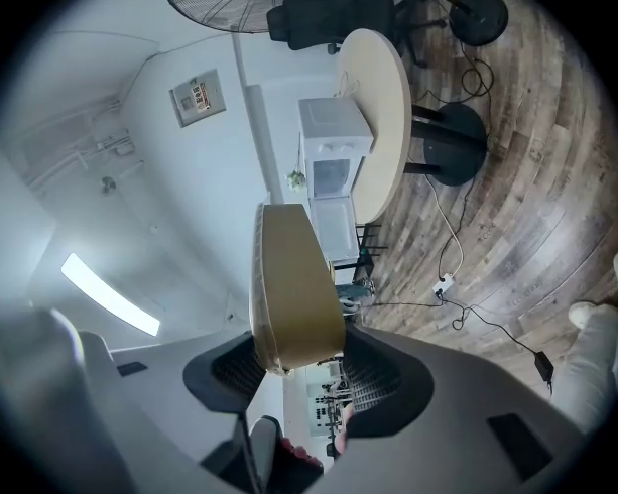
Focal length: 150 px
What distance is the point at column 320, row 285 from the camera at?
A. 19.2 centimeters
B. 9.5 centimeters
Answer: B
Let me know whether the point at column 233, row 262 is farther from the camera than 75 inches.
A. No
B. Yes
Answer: B
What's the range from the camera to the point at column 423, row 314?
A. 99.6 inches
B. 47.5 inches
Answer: B
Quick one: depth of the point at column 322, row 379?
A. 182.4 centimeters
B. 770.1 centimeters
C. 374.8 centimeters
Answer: C
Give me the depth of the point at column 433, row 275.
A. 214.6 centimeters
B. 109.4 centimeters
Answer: B
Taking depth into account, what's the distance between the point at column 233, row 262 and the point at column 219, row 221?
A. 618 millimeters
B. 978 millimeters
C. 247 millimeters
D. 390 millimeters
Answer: B
